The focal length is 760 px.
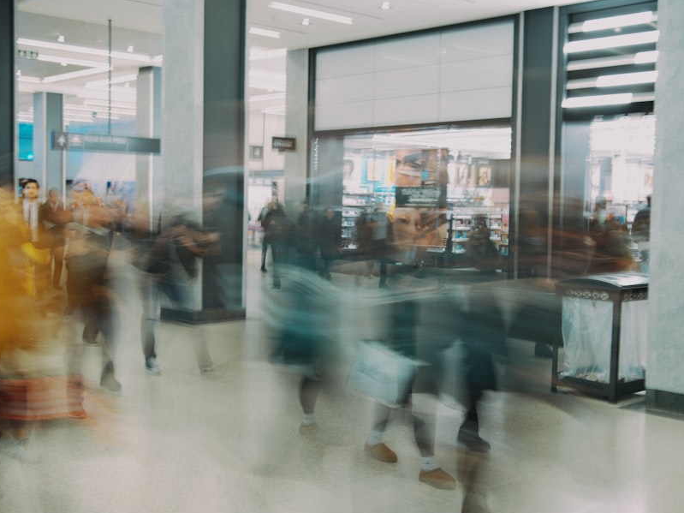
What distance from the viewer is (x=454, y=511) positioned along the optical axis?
418 cm

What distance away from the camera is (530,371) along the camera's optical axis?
3900 millimetres

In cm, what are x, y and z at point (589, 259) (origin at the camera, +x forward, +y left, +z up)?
(654, -211, -2)

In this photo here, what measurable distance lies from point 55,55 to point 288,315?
19.0 meters

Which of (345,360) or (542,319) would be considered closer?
(542,319)

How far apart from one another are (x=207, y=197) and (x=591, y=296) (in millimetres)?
3637

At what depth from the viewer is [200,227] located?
7.55 metres

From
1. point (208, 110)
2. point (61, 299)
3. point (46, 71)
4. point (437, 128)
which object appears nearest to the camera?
point (61, 299)

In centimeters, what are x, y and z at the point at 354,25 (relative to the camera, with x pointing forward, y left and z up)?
(1526, -26, 465)

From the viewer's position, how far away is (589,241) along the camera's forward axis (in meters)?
6.29

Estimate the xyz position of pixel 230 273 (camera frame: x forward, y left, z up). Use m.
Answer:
(10.78, 1.59, -0.24)

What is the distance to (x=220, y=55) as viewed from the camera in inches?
414

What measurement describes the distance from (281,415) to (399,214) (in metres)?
2.33

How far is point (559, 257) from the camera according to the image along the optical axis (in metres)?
4.73

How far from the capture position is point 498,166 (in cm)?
1451

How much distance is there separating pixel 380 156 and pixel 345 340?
1268cm

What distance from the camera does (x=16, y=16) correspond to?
1440 cm

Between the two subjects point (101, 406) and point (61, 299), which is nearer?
point (101, 406)

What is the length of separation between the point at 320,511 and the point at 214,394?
2.76 metres

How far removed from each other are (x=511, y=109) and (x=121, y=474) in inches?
440

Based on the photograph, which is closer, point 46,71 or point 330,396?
point 330,396

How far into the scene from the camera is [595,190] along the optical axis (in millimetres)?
13539

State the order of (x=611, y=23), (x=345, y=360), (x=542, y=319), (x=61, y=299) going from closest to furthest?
(x=542, y=319), (x=345, y=360), (x=61, y=299), (x=611, y=23)
